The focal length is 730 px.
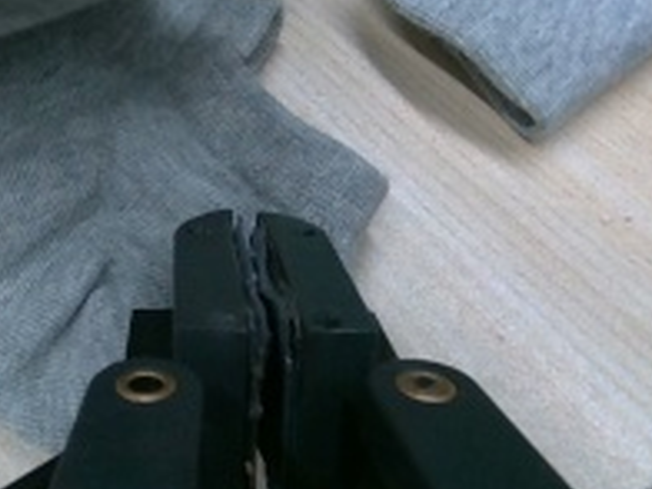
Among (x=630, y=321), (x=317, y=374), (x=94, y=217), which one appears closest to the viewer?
(x=317, y=374)

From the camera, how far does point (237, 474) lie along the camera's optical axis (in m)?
0.075

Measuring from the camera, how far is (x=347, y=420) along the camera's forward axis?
72 mm

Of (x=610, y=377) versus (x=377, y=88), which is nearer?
(x=610, y=377)

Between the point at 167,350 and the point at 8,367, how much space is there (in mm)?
29

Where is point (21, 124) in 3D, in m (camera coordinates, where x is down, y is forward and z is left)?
(-0.018, 0.105, 0.047)

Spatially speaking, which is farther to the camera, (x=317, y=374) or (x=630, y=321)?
(x=630, y=321)

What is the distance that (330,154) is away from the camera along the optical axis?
0.107 meters

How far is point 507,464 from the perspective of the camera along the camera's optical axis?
0.195 feet

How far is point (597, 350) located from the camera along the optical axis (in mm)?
120

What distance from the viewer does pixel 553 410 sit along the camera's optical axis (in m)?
0.115

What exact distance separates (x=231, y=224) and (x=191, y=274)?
1.3 cm

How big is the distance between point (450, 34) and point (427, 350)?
0.053m

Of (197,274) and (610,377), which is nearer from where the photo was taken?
(197,274)

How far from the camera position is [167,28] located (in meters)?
0.119

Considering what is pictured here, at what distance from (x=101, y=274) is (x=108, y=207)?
11mm

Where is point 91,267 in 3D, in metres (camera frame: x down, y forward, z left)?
(0.003, 0.097, 0.033)

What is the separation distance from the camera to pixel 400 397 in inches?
2.59

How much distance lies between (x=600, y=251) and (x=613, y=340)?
0.59 inches

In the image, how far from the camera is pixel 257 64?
13.5 cm

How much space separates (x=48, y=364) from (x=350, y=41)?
3.37 inches

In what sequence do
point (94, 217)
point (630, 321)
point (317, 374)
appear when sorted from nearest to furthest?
point (317, 374) < point (94, 217) < point (630, 321)

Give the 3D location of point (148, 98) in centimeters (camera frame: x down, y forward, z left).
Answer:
(-2.4, 11.3, 2.9)
